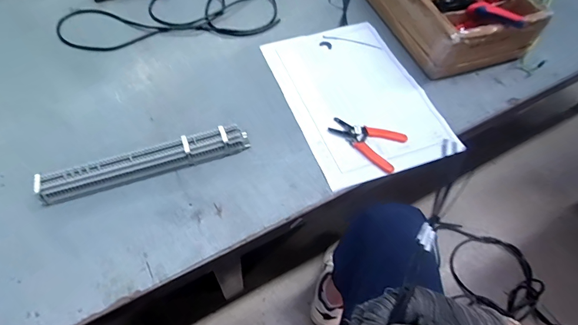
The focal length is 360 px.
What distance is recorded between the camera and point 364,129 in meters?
0.77

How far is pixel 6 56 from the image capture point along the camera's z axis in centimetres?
82.7

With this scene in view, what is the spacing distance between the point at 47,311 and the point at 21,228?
16.4 cm

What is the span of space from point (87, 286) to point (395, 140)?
0.63m

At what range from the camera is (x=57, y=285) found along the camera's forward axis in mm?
549

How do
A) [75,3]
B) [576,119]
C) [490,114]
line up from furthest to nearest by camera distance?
[576,119] → [75,3] → [490,114]

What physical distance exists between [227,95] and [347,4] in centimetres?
48.4

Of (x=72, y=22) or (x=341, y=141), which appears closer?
(x=341, y=141)

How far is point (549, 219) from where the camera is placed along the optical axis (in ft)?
4.24

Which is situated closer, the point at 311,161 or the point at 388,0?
the point at 311,161

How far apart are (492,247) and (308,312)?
61.0cm

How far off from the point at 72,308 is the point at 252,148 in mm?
411

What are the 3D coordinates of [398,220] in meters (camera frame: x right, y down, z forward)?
(0.190, 0.103, 0.656)

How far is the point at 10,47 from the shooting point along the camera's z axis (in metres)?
0.84

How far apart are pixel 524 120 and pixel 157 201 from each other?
1344mm

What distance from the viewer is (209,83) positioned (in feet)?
2.68

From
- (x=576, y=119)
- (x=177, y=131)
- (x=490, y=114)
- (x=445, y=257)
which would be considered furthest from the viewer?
(x=576, y=119)

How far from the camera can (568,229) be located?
127.7 centimetres

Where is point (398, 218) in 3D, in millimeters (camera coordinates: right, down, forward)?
(192, 99, 657)

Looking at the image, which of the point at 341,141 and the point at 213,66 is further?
the point at 213,66

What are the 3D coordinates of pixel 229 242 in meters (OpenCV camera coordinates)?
(-0.105, 0.137, 0.614)

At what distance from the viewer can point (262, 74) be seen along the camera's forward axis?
83.9 cm

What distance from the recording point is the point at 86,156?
0.69 metres
